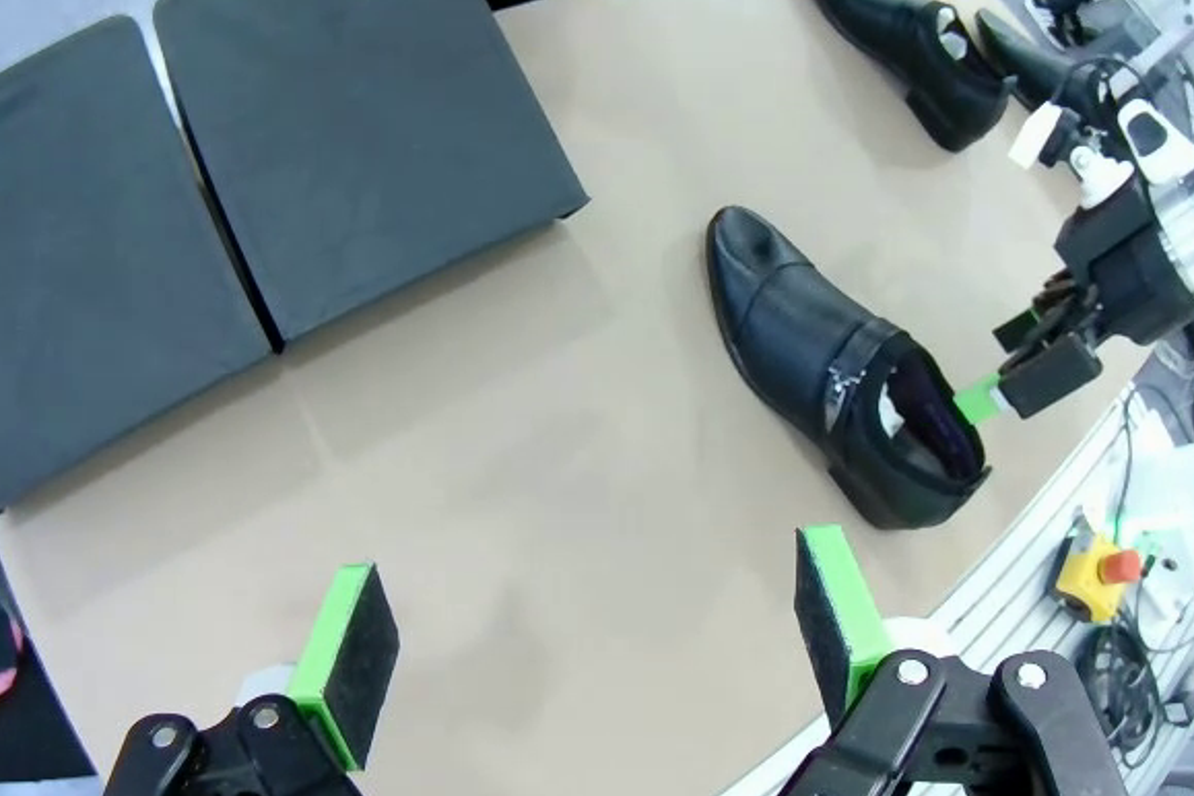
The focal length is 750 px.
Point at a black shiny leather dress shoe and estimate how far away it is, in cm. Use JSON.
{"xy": [832, 366], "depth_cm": 47.5}
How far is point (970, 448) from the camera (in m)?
0.446
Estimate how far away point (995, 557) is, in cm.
68.5
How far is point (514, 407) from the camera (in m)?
0.488
